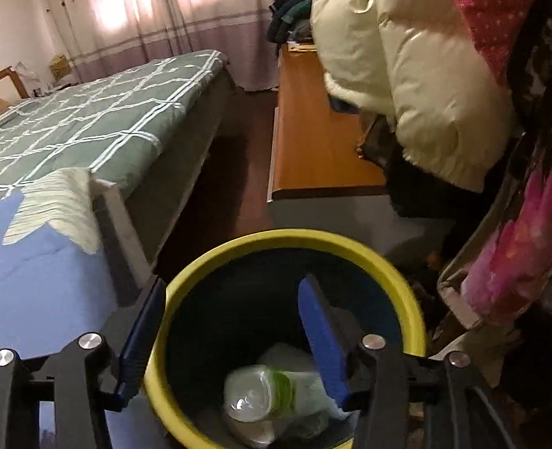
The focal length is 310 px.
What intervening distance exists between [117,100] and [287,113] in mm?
963

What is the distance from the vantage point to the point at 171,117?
1054mm

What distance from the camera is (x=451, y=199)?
1.134 feet

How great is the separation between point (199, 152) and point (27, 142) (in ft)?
3.10

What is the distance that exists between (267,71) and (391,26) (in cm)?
270.4

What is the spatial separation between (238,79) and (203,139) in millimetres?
1542

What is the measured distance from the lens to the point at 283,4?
1.89m

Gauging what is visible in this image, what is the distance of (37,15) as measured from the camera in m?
2.00

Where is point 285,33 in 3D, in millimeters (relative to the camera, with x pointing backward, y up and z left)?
(-1889, 1363, -114)

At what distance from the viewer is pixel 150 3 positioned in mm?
2148

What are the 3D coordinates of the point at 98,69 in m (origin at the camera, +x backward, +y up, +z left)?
(-2.547, 1.664, 1.858)

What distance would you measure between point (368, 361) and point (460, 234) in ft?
1.61

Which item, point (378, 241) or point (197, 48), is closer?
point (378, 241)

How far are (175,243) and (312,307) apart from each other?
1454 millimetres

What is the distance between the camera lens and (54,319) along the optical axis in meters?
0.19

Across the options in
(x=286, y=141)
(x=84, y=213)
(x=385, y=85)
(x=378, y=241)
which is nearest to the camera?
(x=385, y=85)

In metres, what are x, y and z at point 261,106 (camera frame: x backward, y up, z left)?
(-2.631, 1.070, 0.109)

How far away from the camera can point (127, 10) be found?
2184 mm

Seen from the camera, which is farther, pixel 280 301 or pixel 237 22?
pixel 237 22

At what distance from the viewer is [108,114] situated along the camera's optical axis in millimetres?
1132

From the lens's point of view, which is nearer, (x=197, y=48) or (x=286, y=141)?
(x=286, y=141)

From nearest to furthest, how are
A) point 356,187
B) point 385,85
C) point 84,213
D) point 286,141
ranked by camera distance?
point 385,85
point 84,213
point 356,187
point 286,141

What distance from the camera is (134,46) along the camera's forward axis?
2448 millimetres
